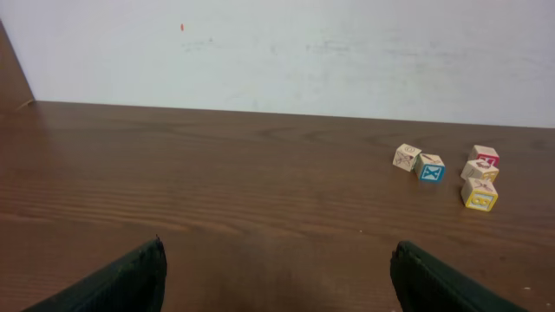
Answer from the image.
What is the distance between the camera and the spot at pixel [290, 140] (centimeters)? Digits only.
50.6
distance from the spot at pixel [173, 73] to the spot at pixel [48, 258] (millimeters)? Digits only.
417
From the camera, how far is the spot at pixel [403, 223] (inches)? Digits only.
13.2
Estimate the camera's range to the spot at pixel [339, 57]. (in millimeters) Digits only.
561
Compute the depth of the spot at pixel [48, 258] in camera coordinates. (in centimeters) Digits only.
28.1
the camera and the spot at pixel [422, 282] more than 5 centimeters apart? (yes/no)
Yes.
